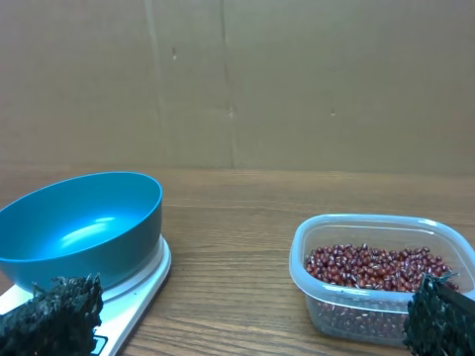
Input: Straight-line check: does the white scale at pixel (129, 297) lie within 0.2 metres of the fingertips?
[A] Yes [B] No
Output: B
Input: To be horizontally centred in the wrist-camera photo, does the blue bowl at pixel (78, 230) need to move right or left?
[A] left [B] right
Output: B
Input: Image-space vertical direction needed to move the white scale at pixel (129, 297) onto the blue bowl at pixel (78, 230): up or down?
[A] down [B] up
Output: B
